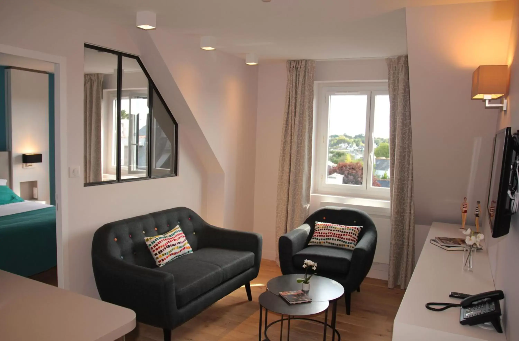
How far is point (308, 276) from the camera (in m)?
3.137
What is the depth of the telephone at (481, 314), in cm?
186.3
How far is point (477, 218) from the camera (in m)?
3.545
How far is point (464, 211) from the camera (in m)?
3.730
